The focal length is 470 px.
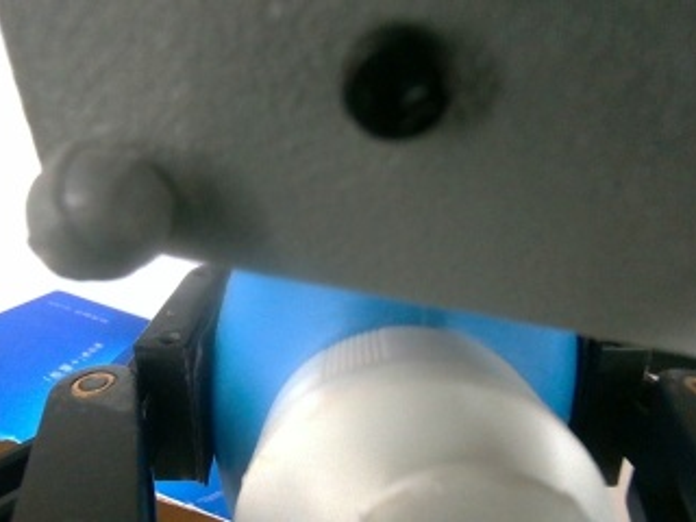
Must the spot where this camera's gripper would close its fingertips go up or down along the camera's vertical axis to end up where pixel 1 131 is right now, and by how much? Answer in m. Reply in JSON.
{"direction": "up", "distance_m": 0.104}

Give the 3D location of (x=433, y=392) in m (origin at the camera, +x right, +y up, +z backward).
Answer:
(0.011, -0.017, -0.063)

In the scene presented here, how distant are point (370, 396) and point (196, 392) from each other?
0.134ft

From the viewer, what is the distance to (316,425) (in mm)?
63

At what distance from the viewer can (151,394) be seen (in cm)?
8.6

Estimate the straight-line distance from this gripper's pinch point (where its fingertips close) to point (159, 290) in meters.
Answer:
0.287

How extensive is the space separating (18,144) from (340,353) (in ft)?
1.224

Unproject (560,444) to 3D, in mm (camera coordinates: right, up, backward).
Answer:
(27, -24, -63)

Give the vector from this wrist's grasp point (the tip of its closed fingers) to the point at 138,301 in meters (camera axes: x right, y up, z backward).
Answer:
(-0.167, -0.024, -0.246)

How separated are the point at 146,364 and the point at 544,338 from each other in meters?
0.072

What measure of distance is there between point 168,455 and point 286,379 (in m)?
0.031

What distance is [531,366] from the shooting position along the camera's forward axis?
85 mm

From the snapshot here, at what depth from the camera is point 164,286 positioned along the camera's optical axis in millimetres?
357

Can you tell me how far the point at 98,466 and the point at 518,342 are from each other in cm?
6.8

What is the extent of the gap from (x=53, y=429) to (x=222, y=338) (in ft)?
0.108

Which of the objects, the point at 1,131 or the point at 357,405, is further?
the point at 1,131

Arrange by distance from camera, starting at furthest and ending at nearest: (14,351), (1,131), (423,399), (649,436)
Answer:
(1,131)
(14,351)
(649,436)
(423,399)

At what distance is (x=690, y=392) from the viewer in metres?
0.081

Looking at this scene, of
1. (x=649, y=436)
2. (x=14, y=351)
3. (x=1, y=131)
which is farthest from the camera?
(x=1, y=131)

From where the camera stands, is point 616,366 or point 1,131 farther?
point 1,131

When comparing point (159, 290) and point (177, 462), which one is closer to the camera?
point (177, 462)

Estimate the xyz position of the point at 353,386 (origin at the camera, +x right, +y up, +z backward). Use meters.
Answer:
(0.001, -0.017, -0.066)

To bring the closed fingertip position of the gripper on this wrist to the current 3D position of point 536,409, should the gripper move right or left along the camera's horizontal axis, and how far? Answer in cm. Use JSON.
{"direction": "right", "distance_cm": 2.3}

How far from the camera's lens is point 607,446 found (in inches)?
3.67

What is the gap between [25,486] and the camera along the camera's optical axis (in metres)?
0.059

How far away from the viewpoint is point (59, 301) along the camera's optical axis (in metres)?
0.339

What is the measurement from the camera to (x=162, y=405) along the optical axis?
0.285 feet
